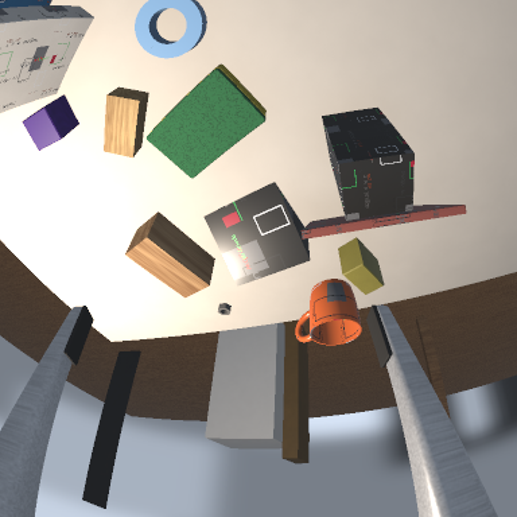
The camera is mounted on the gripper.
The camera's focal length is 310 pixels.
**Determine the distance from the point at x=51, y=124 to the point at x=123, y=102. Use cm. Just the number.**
7.8

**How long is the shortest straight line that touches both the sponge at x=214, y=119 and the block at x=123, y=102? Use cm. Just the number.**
1.1

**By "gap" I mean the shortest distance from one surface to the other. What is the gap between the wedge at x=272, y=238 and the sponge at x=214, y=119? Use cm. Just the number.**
5.7

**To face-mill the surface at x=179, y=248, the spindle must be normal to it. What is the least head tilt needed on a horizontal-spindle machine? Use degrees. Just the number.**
0

